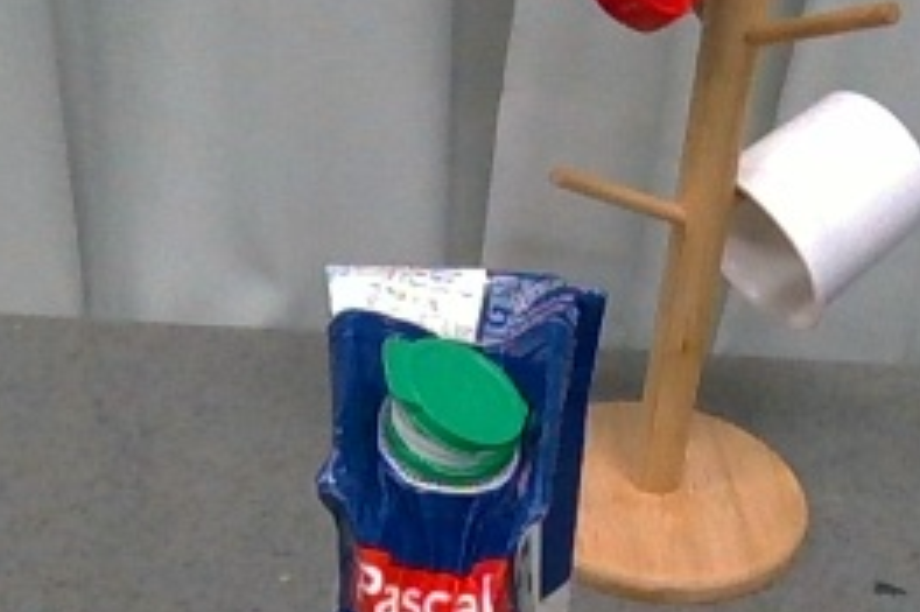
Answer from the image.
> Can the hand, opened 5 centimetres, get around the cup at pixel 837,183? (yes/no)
no
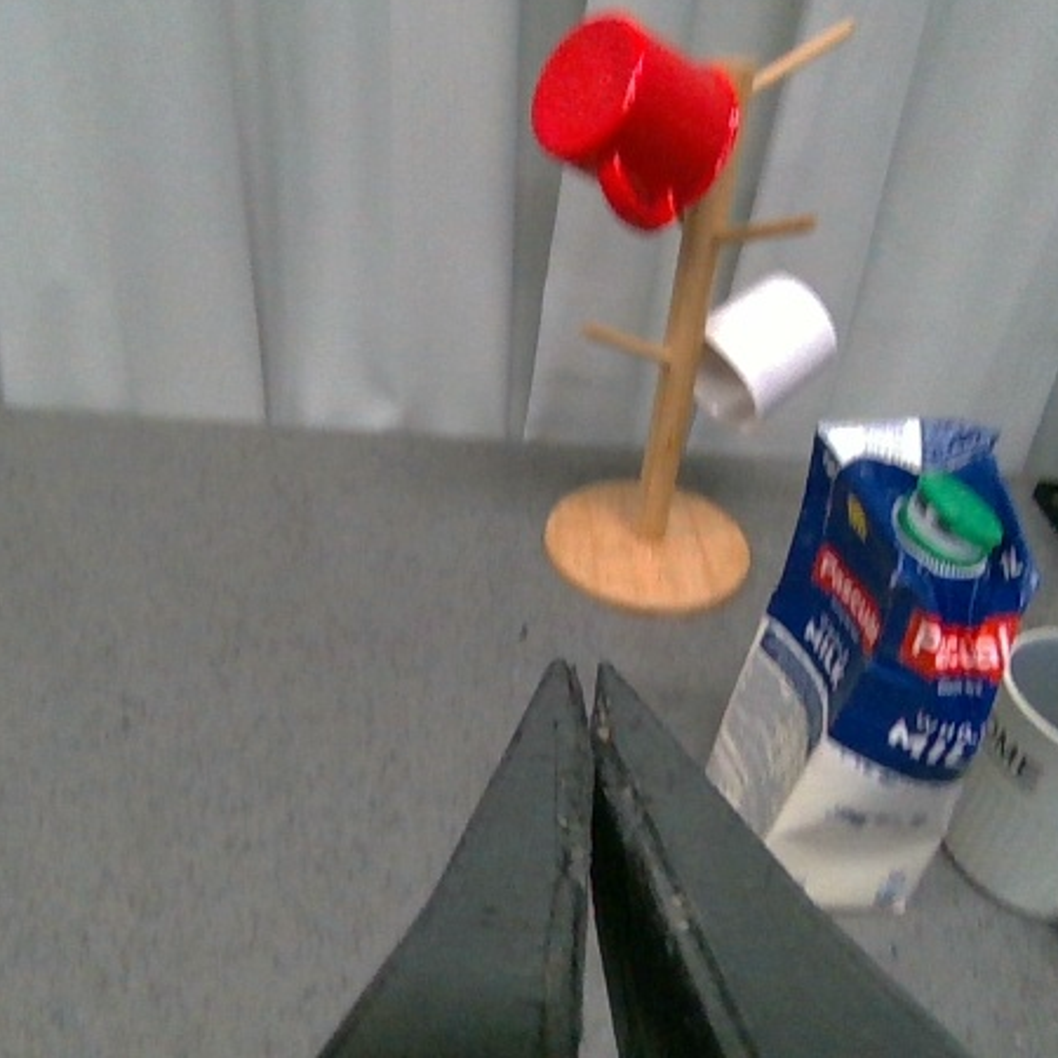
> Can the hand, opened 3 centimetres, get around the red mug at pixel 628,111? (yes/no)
no
